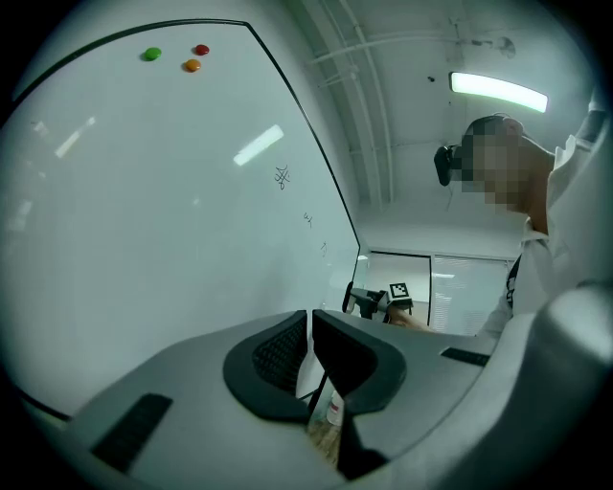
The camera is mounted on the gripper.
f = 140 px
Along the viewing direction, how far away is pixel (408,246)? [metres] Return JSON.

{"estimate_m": 1.941}

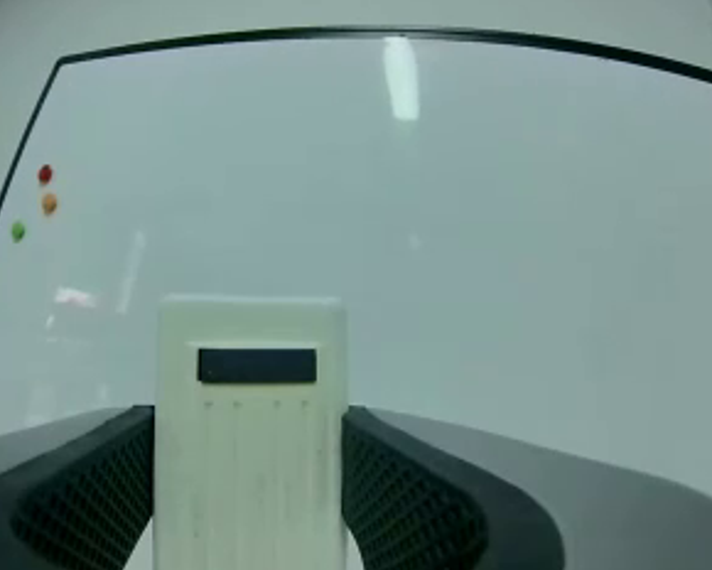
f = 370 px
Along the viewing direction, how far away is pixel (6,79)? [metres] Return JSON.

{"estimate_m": 0.780}

